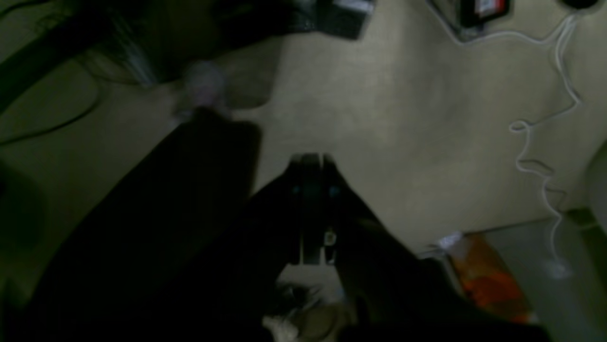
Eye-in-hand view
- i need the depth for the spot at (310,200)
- 9.0 cm.
